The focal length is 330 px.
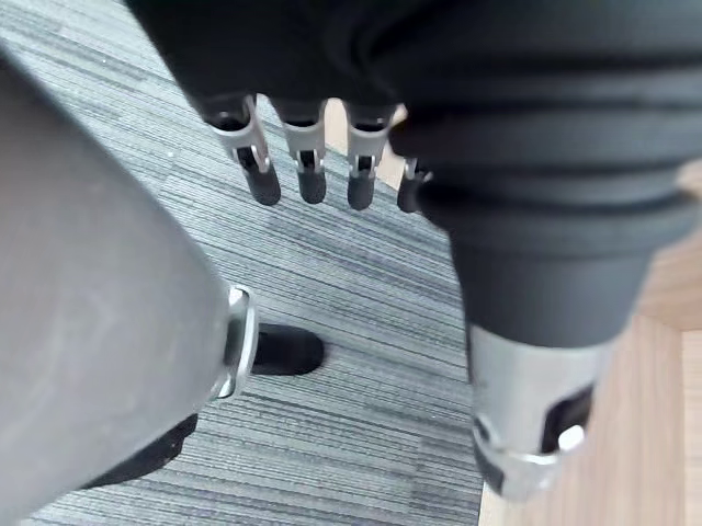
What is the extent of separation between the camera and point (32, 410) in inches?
2.58

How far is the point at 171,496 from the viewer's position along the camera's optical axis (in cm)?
39.1

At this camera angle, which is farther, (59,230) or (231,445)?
(231,445)

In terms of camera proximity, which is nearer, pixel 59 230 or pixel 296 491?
pixel 59 230

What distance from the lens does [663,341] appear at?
59.7cm

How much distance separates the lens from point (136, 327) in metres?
0.09

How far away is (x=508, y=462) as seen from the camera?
6.2 cm

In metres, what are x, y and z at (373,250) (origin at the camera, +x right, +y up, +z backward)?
(0.023, 0.036, -0.547)

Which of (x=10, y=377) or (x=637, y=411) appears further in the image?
(x=637, y=411)

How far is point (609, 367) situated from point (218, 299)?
645mm

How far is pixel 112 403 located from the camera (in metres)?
0.08

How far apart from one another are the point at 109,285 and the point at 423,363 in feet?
1.64

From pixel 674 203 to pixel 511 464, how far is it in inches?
1.98

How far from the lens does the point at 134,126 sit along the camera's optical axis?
19.07 inches

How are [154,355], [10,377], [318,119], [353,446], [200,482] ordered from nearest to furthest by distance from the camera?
1. [10,377]
2. [154,355]
3. [318,119]
4. [200,482]
5. [353,446]

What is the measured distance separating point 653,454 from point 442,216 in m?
0.74

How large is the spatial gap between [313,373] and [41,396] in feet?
1.39

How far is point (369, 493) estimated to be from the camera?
0.46 meters

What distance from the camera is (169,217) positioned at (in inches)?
4.17

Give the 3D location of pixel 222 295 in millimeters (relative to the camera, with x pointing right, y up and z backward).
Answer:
(-66, -11, -159)

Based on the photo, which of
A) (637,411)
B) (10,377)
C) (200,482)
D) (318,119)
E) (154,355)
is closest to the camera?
(10,377)

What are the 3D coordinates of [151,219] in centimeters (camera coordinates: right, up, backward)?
(-5.8, 1.5, -9.2)
